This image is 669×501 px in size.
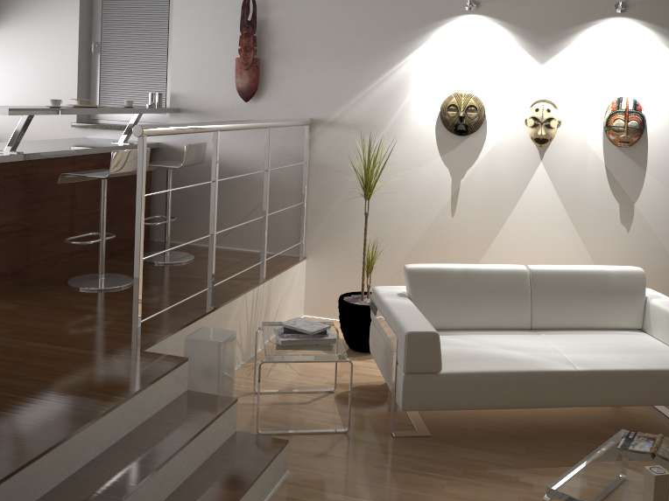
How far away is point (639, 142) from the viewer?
4.98 metres

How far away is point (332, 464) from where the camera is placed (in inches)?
144

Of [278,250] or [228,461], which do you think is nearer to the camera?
[228,461]

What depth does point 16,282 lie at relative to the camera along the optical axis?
4.73 metres

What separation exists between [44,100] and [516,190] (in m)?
3.88

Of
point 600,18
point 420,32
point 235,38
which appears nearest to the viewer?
point 600,18

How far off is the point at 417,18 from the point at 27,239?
116 inches

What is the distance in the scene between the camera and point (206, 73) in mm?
5827

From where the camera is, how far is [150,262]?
17.8ft

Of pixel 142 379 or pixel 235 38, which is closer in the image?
pixel 142 379

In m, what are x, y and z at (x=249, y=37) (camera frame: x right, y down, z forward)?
(-0.64, -1.58, 5.55)

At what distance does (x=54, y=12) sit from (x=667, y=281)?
509cm

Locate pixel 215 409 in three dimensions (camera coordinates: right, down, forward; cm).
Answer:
(-51, 67, 345)

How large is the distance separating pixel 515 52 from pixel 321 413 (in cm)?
272

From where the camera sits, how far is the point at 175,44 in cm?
586

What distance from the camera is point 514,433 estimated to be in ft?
13.3

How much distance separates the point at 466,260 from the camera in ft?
18.0

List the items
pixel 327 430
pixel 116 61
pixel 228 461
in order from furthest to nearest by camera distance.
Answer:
1. pixel 116 61
2. pixel 327 430
3. pixel 228 461

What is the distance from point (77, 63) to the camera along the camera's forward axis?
615cm

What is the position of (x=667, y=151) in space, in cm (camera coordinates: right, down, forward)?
(220, -65, 494)

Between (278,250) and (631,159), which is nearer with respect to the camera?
(631,159)

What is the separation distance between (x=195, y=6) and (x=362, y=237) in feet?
7.19

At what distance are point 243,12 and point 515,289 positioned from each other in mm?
2876
